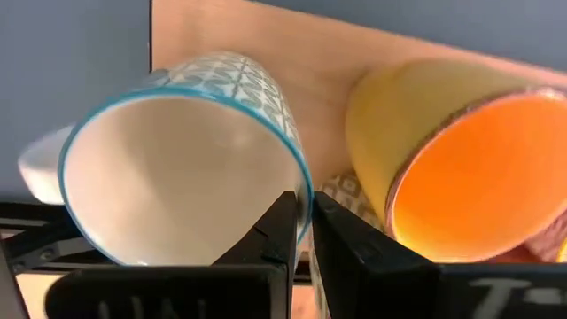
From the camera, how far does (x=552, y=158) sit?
0.126m

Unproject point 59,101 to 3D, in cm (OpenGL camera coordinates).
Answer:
(-17.9, 4.6, -22.7)

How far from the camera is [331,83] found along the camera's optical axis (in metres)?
0.201

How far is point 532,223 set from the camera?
135mm

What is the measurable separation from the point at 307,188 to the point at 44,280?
312 mm

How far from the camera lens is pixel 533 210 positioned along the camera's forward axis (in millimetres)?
135

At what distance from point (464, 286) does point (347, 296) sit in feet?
0.116

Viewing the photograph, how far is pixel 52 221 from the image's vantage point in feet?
0.853

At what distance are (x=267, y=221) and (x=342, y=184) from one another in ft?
0.507

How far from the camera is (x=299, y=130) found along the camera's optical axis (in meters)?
0.215

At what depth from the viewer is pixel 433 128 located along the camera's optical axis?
100 millimetres

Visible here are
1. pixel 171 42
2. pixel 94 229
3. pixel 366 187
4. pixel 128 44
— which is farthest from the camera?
pixel 128 44

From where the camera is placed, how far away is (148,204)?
0.434 feet

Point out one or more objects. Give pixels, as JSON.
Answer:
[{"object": "patterned white mug", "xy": [191, 159]}]

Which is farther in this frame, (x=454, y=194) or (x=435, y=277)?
(x=454, y=194)

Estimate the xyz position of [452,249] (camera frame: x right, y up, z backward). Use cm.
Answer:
(8.7, -4.7, -14.7)

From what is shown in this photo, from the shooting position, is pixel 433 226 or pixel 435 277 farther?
pixel 433 226

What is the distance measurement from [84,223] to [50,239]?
196 millimetres
